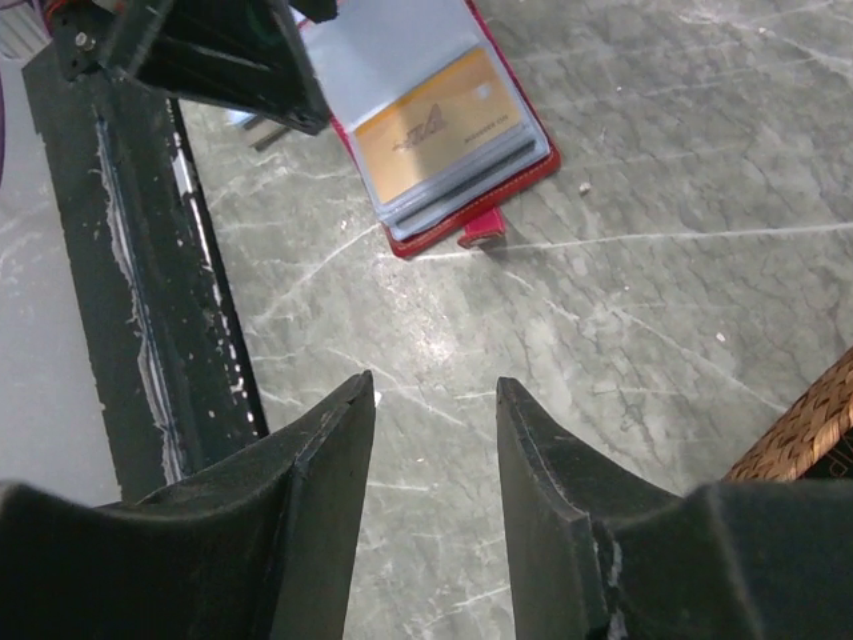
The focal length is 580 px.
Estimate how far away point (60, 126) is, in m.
0.440
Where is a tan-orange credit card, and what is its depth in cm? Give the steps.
Position in the image: (457, 112)
Endpoints: (364, 168), (503, 81)
Size in pixels = sqrt((503 - 364)**2 + (168 - 81)**2) = 164 px
True size ~ 8.8 cm
Depth = focal length * true size / size in pixels = 580 * 8.8 / 164 = 31.1 cm
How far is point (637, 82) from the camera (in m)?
0.293
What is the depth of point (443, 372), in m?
0.313
